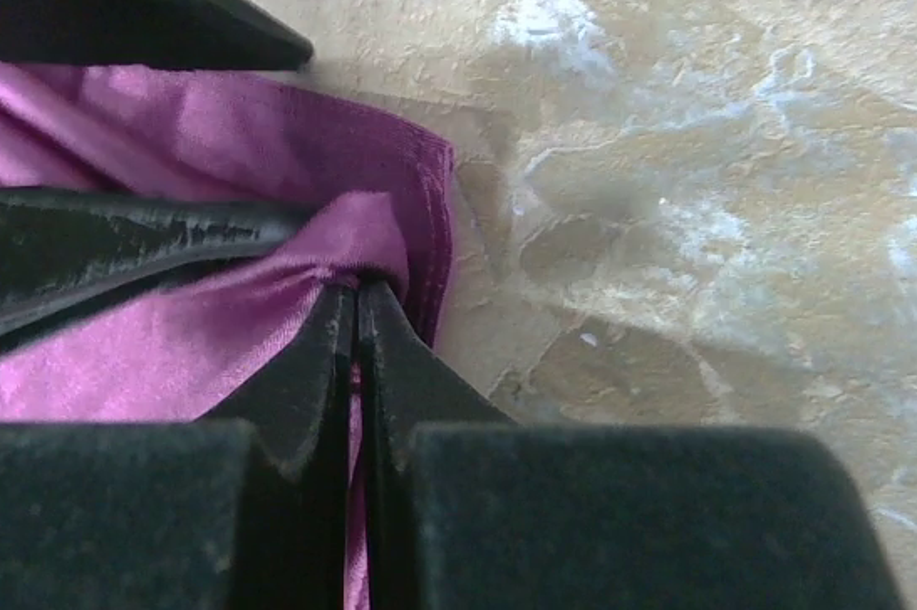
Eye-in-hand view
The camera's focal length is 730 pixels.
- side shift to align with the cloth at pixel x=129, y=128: left 6.0 cm
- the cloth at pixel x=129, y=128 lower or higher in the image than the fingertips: higher
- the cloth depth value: 19.2 cm
